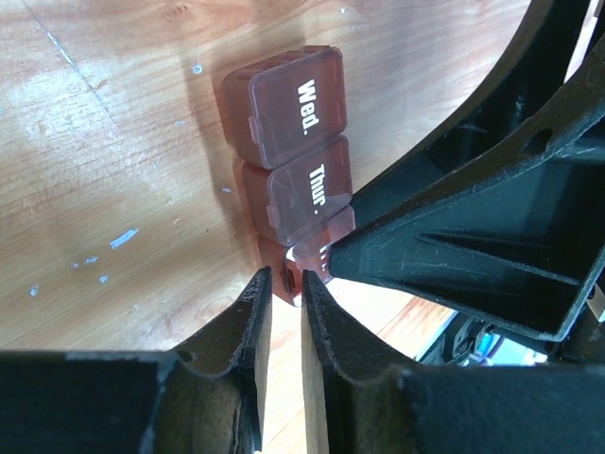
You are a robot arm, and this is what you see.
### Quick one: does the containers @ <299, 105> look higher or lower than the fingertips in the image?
higher

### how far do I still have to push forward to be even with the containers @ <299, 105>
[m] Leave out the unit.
0.026

